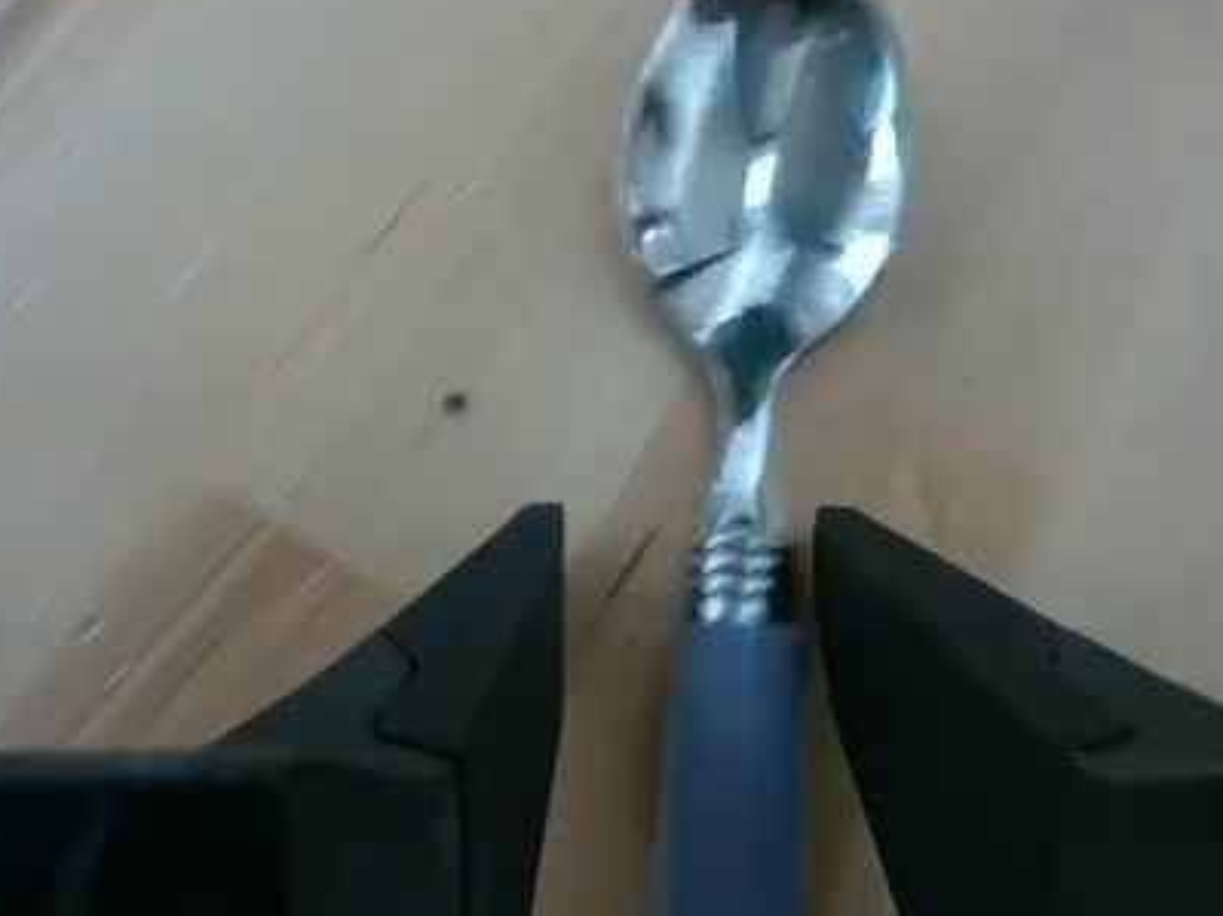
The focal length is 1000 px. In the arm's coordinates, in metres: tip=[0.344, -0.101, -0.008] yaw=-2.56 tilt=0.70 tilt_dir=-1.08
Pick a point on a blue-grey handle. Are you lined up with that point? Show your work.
Blue-grey handle: pixel (734, 730)
Where the gripper would land if it went straight down: (694, 546)
Error right in the picture ≈ 0.003 m
Error up in the picture ≈ -0.020 m
Picture right, in the arm's axes = (cos(yaw), sin(yaw)) = (cos(-2.56), sin(-2.56)) = (-0.836, -0.549)
Picture up, in the arm's axes = (-sin(yaw), cos(yaw)) = (0.549, -0.836)
Move = error right * picture right + error up * picture up = 0.003 * (-0.836, -0.549) + (-0.020) * (0.549, -0.836) = (-0.013, 0.015) m
New position = tip + move = (0.344, -0.101) + (-0.013, 0.015) = (0.331, -0.086) m
Distance to move = sqrt((-0.013)^2 + 0.015^2) = 0.01985 m
Lined up (within 0.02 m)? 0.01985 < 0.02, so yes
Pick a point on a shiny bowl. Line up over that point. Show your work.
Shiny bowl: pixel (764, 121)
Where the gripper would land if it went straight down: (694, 546)
Error right in the picture ≈ 0.008 m
Error up in the picture ≈ 0.046 m
Picture right, in the arm's axes = (cos(yaw), sin(yaw)) = (cos(-2.56), sin(-2.56)) = (-0.836, -0.549)
Picture up, in the arm's axes = (-sin(yaw), cos(yaw)) = (0.549, -0.836)
Move = error right * picture right + error up * picture up = 0.008 * (-0.836, -0.549) + 0.046 * (0.549, -0.836) = (0.019, -0.043) m
New position = tip + move = (0.344, -0.101) + (0.019, -0.043) = (0.363, -0.144) m
Distance to move = sqrt(0.019^2 + (-0.043)^2) = 0.047 m
Lined up already (within 0.02 m)? 0.047 >= 0.02, so no
